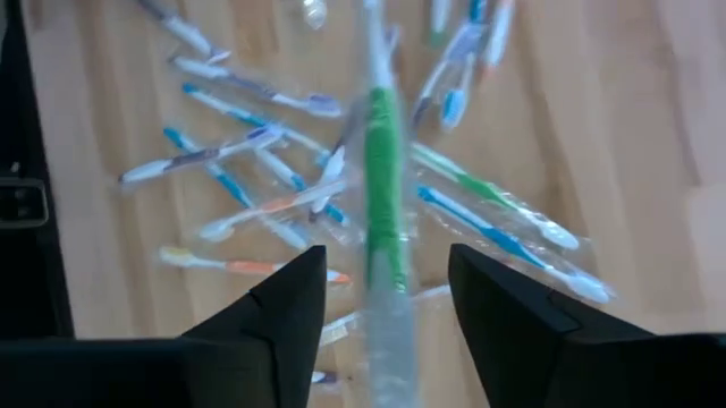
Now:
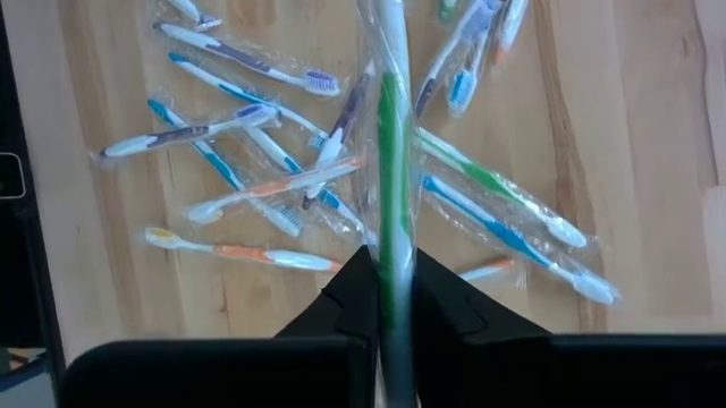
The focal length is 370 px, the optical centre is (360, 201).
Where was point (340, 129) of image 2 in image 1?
[342, 147]
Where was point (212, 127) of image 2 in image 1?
[223, 150]
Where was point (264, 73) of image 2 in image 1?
[270, 98]
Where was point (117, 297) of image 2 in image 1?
[133, 315]
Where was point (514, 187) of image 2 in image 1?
[507, 195]
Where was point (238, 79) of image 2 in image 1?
[246, 106]
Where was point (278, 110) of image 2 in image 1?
[284, 132]
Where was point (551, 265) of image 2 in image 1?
[547, 267]
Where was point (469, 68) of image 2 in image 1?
[458, 88]
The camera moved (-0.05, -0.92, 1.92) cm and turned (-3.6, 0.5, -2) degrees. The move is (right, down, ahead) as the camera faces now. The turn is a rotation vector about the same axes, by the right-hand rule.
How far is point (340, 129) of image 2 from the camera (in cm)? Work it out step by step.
Match in image 1: (342, 147)
Lens distortion: small
Without the rotation = (342, 147) rotated by (3.6, -0.5, 2) degrees = (341, 122)
Disparity in y = 122 − 129 = -7 px, too small to triangulate
Estimated depth ≈ 30.0 cm
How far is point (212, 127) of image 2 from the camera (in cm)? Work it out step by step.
Match in image 1: (223, 150)
Lens distortion: small
Without the rotation = (223, 150) rotated by (3.6, -0.5, 2) degrees = (220, 121)
Disparity in x = 220 − 212 = 8 px, too small to triangulate
Estimated depth ≈ 32.1 cm
